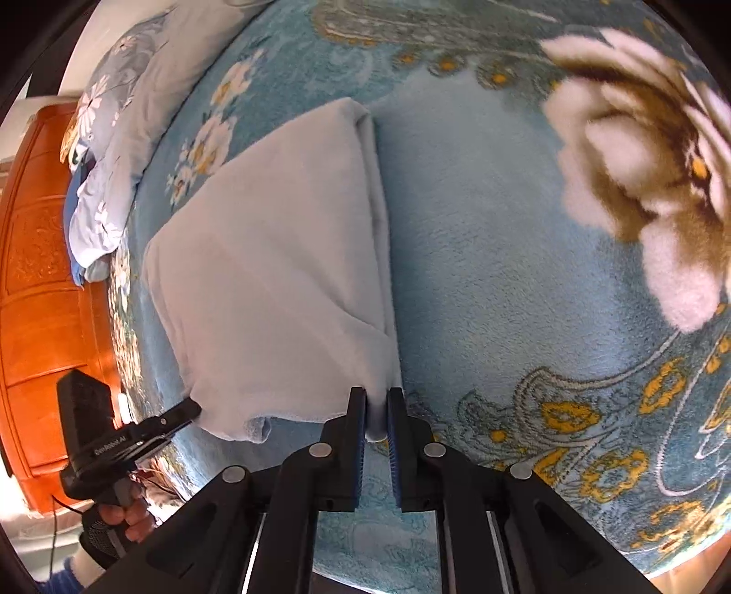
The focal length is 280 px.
Q: Find the depth of pixel x=456, y=469. Round it. Write numbers in words.
A: seven centimetres
Q: 10 centimetres: is pixel x=258, y=447 farther than that from the camera? (Y/N)
A: Y
Q: Pixel x=373, y=323 is how far from the camera? Round it. Write numbers in words.
A: twelve centimetres
Q: Which sits further from the lens, pixel x=316, y=397 or pixel x=200, y=161?
A: pixel x=200, y=161
Q: How much distance separates the camera from pixel x=554, y=336? Round it. Write numbers in words.
A: ten centimetres
Q: Camera distance of pixel x=400, y=103? Round it. Write numbers in words.
A: eleven centimetres
